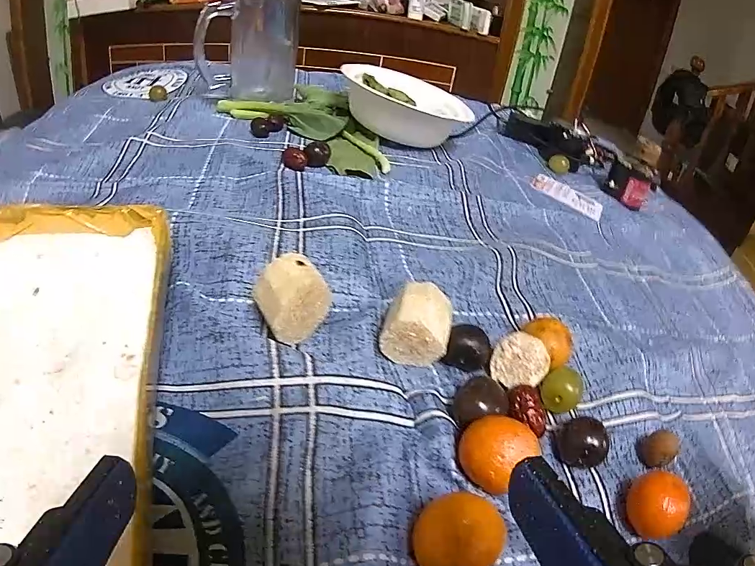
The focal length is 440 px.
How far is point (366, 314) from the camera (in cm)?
24.8
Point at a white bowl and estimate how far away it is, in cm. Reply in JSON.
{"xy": [427, 122], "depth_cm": 39.6}
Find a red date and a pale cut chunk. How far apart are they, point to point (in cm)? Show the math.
Red date: at (527, 408), depth ≈ 19.6 cm
Pale cut chunk: at (419, 321), depth ≈ 21.2 cm
Difference in the image plane ≈ 6.7 cm
Depth difference = 21.2 − 19.6 = 1.6 cm
Total distance = √(difference in the image plane² + depth difference²) = √(6.7² + 1.6²) = 6.9 cm
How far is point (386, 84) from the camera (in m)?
0.458
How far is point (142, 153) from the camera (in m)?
0.374
